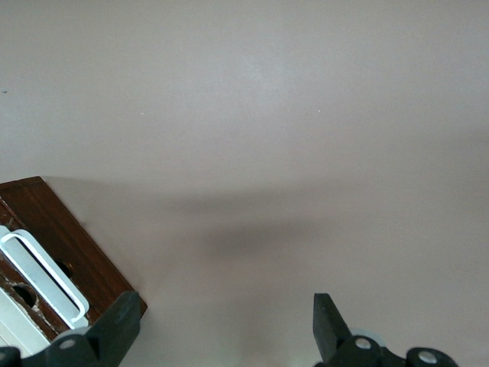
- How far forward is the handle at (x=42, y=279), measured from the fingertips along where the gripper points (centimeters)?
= 26.3
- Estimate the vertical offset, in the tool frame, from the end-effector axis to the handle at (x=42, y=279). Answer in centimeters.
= down: 13.1
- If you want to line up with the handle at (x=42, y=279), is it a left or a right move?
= left
